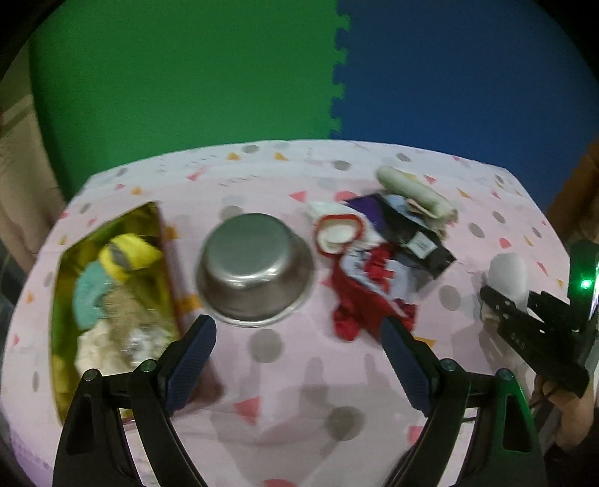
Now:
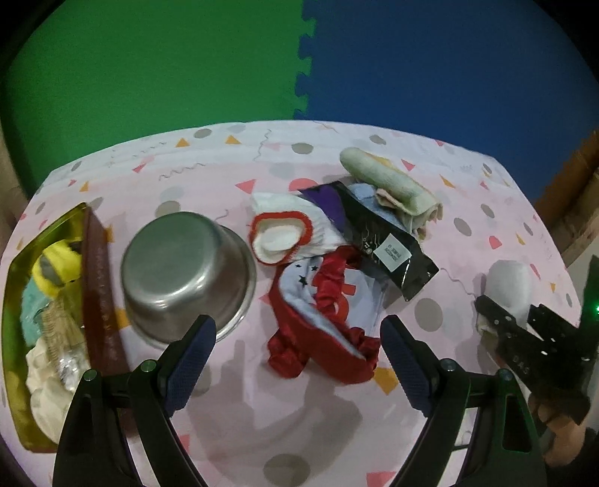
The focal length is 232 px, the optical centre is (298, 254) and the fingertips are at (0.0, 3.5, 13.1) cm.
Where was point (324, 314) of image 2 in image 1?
[375, 289]
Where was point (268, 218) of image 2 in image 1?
[329, 218]
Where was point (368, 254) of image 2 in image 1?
[403, 247]
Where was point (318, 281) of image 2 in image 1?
[368, 267]
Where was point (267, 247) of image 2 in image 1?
[330, 241]
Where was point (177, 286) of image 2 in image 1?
[256, 270]
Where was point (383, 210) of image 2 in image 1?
[412, 215]
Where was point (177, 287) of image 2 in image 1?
[255, 271]
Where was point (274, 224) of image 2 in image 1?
[334, 224]
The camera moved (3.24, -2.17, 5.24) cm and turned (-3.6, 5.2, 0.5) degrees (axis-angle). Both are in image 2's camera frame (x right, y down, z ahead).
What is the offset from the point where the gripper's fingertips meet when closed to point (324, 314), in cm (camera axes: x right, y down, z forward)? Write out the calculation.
In image 1: (375, 289)
Lens distortion: small
Without the rotation = (375, 289) rotated by (3.6, -5.2, -0.5) degrees = (352, 273)
Parallax in y = 273 − 314 = -41 px
Pixels from centre = 273 − 254 = 19 px
Depth = (focal length × move down − pixels from centre × move ahead) / parallax = (232 × (-2.17) − 19 × 5.24) / (-41) = (-503.44 − 99.56) / (-41) = -603 / (-41) = 14.7 cm
Right of the camera = (x − centre x) × depth / focal length = (324 − 298) × 14.7 / 232 = 1.6 cm
Down from the camera = (y − centre y) × depth / focal length = (314 − 254) × 14.7 / 232 = 3.8 cm
From the fingertips = (right, down, depth) − fingertips = (1.6, 3.8, 14.7) − (0.0, 3.5, 13.1) = (1.6, 0.3, 1.6) cm
Between the fingers? maybe
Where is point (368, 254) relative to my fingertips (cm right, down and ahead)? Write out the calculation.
In image 1: (403, 247)
Lens distortion: small
Without the rotation = (403, 247) rotated by (3.6, -5.2, -0.5) degrees = (379, 232)
Parallax in y = 232 − 254 = -22 px
Pixels from centre = 232 − 254 = -22 px
Depth = (focal length × move down − pixels from centre × move ahead) / parallax = (232 × (-2.17) − (-22) × 5.24) / (-22) = (-503.44 − (-115.28)) / (-22) = -388.16 / (-22) = 17.6 cm
Right of the camera ≈ 5.5 cm
Down from the camera ≈ 0.0 cm
From the fingertips = (right, down, depth) − fingertips = (5.5, 0.0, 17.6) − (0.0, 3.5, 13.1) = (5.5, -3.5, 4.5) cm
Between the fingers? no
